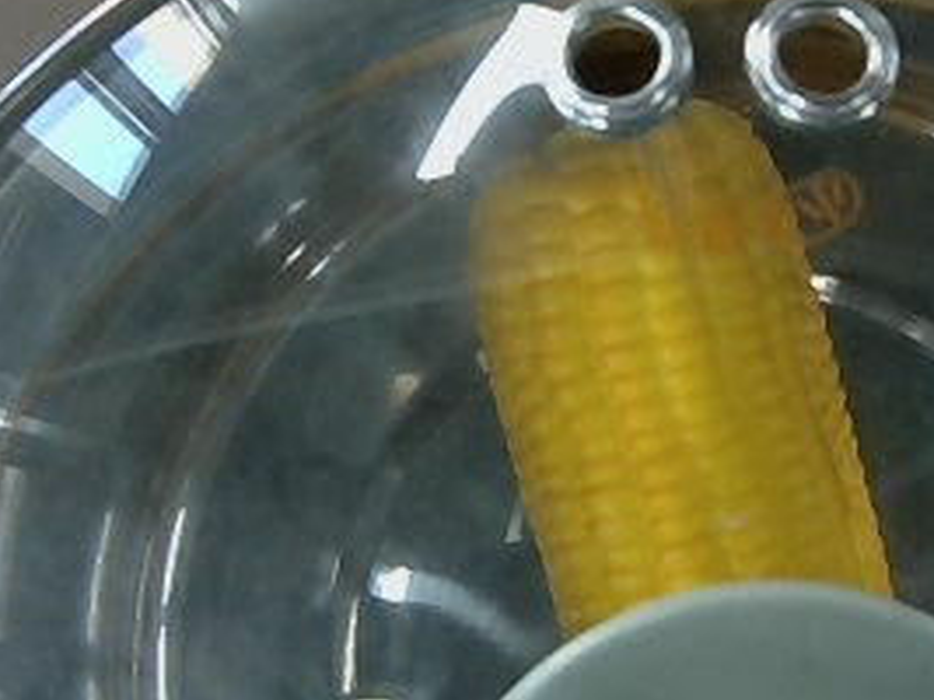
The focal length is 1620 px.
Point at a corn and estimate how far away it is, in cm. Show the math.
Pixel: (662, 372)
Edge pixels: (501, 421), (826, 338)
Span in pixels = sqrt((826 - 501)^2 + (421 - 338)^2) = 335 px
Actual span: about 4.8 cm
Distance from the camera = focal length * actual span / span in pixels = 1620 * 4.8 / 335 = 23.2 cm
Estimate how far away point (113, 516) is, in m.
0.220
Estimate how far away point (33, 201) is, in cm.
19.3
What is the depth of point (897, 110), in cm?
22.7
